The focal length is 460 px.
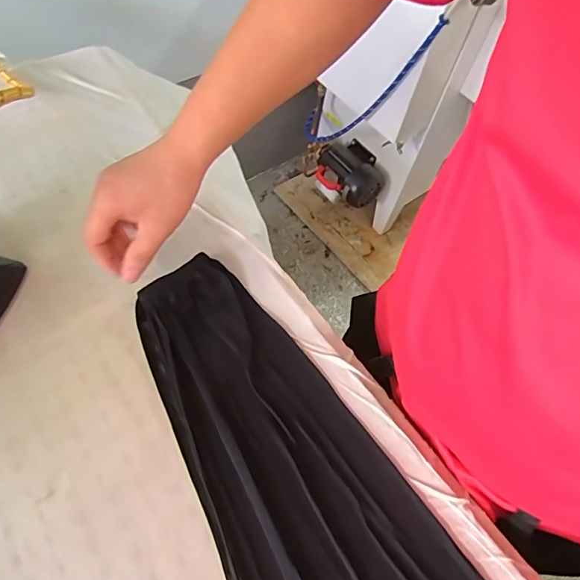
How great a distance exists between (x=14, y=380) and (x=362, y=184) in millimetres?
1212

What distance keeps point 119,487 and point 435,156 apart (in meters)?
1.36

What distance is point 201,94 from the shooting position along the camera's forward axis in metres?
0.38

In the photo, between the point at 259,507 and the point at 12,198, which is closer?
the point at 259,507

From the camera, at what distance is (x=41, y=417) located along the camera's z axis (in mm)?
401

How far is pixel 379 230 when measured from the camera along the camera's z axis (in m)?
1.72

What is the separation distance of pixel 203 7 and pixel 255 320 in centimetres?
103.2

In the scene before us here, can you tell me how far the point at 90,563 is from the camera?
1.138 ft

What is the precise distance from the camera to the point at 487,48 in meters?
1.15

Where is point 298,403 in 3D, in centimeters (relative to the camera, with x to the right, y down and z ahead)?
(0.8, 10.6, 42.8)

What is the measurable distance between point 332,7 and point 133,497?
1.379 ft

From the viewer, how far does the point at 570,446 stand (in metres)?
0.27

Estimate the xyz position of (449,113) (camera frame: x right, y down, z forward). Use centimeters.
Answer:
(44.0, -48.7, 127.8)

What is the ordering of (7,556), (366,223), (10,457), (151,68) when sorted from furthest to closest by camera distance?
(366,223) → (151,68) → (10,457) → (7,556)

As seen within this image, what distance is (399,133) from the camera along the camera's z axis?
1.19 metres

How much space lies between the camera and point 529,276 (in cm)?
24.3

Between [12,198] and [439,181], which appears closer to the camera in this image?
[439,181]

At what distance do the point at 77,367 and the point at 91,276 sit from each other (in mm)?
106

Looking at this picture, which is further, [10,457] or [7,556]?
[10,457]

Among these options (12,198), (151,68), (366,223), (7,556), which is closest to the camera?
(7,556)

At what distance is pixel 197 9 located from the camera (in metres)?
1.16

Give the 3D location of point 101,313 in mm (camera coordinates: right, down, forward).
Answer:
(-192, 24, 466)

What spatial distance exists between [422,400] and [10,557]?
33.9cm
